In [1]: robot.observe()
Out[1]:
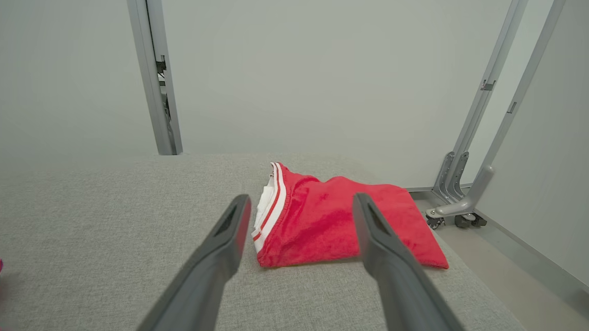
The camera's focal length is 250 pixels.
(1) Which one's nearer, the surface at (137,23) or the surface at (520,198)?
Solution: The surface at (137,23)
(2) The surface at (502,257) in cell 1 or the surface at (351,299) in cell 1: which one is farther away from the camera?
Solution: The surface at (502,257) in cell 1
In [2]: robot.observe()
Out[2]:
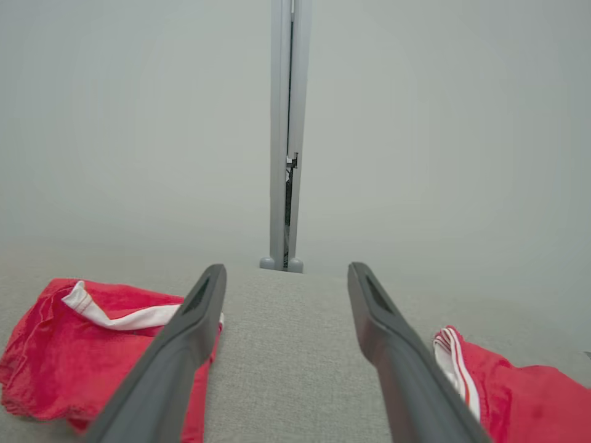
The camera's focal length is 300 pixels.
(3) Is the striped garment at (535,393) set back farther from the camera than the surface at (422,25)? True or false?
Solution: False
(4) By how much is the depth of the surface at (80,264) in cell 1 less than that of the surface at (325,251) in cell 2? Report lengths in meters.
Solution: 0.519 m
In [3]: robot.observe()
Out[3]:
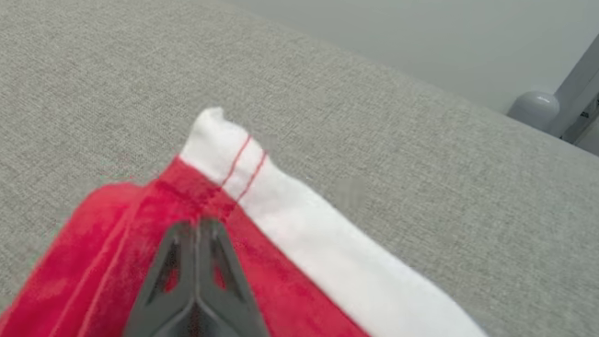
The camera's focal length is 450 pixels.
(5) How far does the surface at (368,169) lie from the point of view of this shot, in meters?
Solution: 0.206 m
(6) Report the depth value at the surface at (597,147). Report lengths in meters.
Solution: 0.513 m
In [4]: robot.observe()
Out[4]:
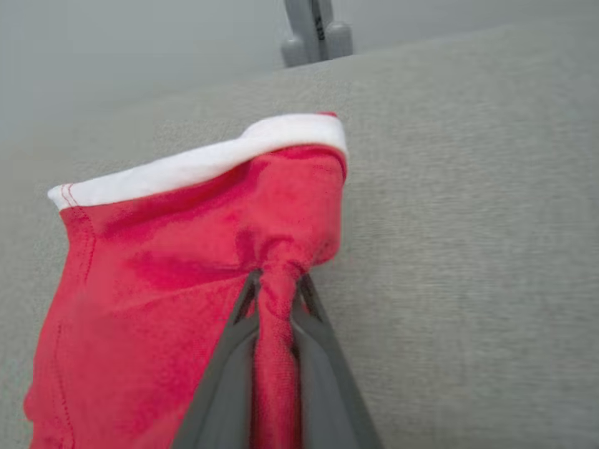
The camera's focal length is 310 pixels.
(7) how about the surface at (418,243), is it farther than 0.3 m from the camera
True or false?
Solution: False
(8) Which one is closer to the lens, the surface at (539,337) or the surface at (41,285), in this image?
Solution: The surface at (539,337)
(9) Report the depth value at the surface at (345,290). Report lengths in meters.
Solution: 0.161 m
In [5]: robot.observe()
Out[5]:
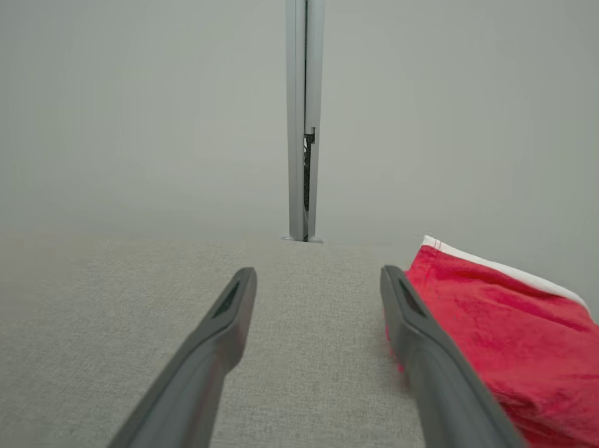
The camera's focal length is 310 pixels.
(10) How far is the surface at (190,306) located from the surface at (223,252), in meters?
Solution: 0.116 m
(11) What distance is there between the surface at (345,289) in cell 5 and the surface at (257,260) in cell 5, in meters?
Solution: 0.126 m
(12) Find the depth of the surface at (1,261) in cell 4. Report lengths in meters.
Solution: 0.250 m
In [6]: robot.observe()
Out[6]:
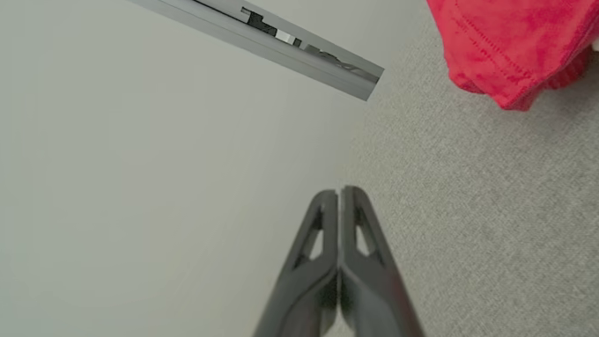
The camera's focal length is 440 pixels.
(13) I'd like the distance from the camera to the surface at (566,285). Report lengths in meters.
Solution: 0.173 m
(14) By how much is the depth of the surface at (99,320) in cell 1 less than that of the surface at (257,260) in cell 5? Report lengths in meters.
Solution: 0.213 m
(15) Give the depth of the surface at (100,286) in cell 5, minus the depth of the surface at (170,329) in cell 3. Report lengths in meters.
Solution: 0.286 m
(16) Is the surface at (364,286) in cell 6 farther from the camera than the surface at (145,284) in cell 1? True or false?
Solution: False
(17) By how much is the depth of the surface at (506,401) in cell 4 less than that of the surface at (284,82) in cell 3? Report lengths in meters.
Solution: 0.118 m
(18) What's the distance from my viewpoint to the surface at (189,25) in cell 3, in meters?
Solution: 0.269 m
